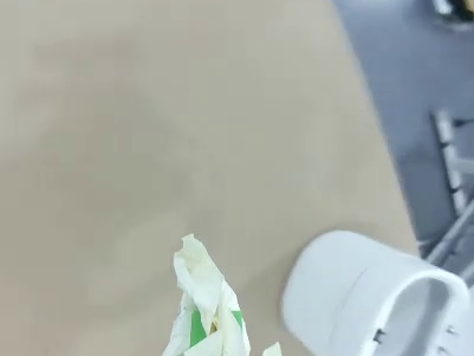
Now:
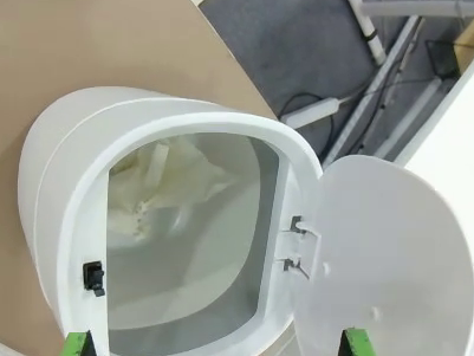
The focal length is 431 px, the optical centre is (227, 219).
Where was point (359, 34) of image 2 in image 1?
[447, 186]
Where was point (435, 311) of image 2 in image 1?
out of view
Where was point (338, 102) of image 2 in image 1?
[418, 244]
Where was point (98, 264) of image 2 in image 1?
[382, 328]
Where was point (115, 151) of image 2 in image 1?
[409, 281]
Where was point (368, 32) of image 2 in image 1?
[454, 185]
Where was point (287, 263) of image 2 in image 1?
[440, 347]
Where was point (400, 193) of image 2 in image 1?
out of view
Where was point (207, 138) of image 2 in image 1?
hidden
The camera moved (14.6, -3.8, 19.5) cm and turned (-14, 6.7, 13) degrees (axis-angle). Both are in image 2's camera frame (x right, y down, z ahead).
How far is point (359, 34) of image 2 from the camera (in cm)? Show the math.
Match in image 1: (447, 186)
Lens distortion: too large to triangulate
Depth ≈ 155.1 cm
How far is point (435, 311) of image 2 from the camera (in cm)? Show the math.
Match in image 1: out of view, so can't triangulate
Depth ≈ 12.7 cm
